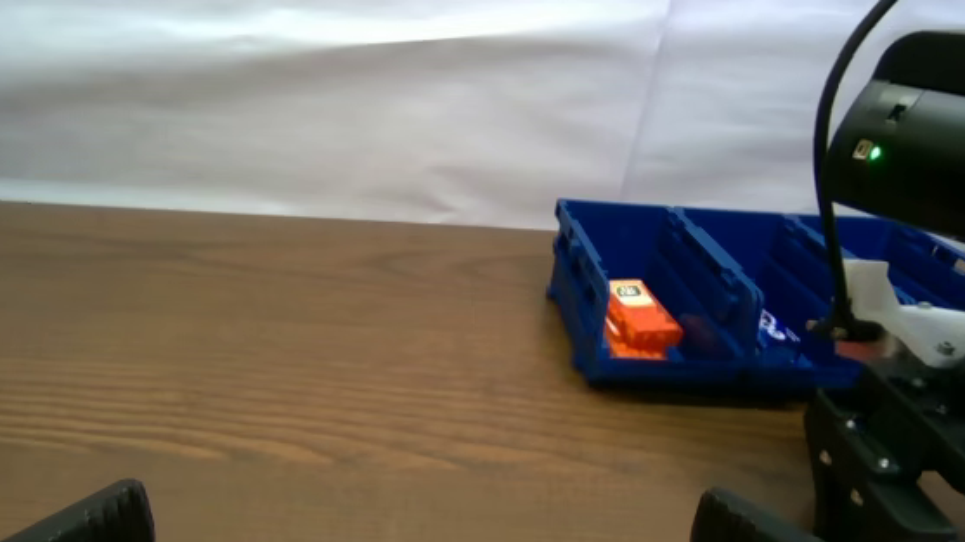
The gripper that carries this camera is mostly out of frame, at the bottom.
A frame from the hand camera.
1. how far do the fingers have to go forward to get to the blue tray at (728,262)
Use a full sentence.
Moving straight along its axis, the tool tip reaches the level of the blue tray at (728,262) after 30.2 cm.
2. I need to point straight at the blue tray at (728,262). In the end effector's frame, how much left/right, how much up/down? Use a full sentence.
It's 19.9 cm to the right and 6.6 cm down in the gripper's frame.
